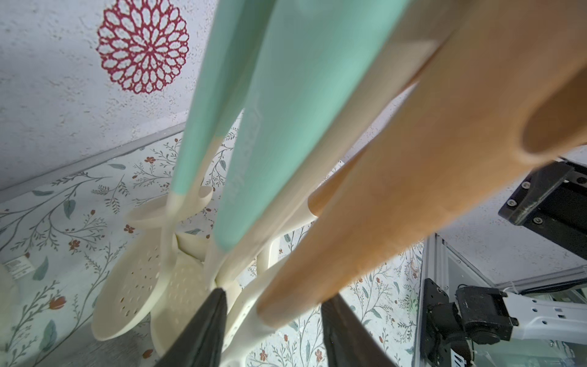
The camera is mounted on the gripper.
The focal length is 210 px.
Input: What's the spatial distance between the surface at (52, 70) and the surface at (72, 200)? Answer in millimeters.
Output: 183mm.
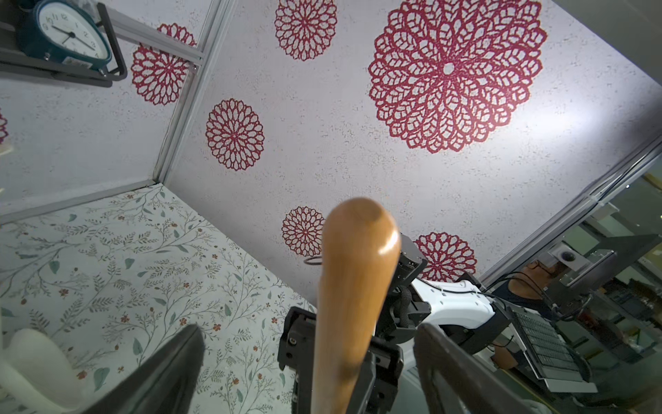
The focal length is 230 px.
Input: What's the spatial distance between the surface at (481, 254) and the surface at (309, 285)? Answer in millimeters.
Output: 553mm.
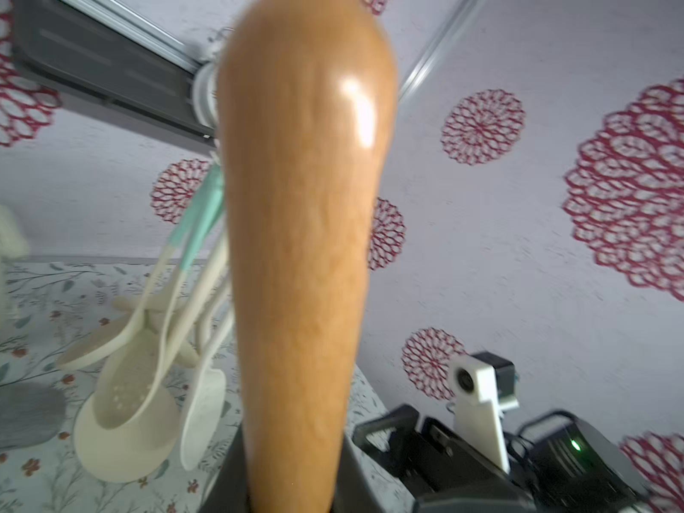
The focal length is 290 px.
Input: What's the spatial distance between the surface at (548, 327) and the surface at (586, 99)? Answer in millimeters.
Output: 436mm.
